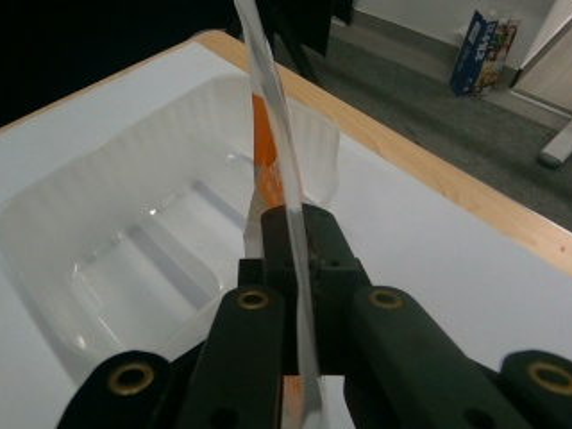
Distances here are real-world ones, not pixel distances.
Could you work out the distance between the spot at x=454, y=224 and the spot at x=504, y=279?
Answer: It comes to 0.061 meters.
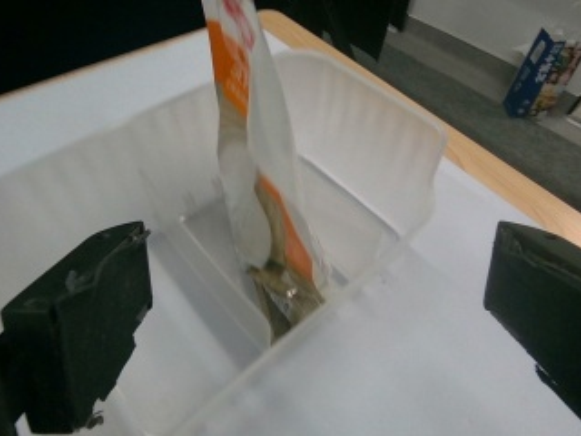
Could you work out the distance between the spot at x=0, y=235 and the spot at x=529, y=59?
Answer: It comes to 1.540 meters.
